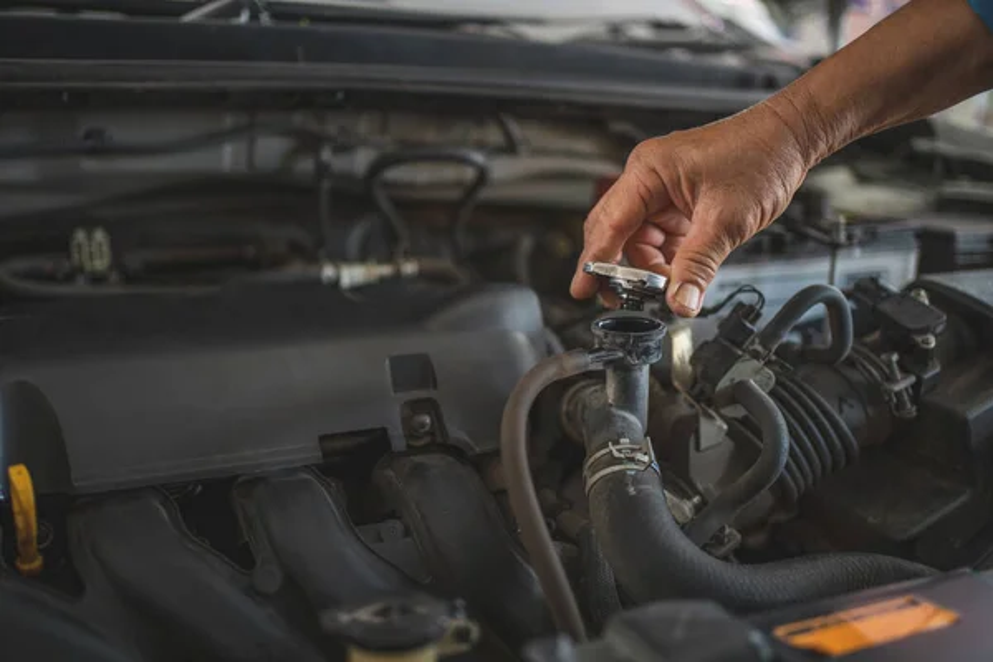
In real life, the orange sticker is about 8.9 cm long.
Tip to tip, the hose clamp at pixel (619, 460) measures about 4.3 cm.
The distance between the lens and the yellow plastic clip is 78.0 cm.
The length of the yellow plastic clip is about 6.3 cm.
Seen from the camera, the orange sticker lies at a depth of 68.2 cm.
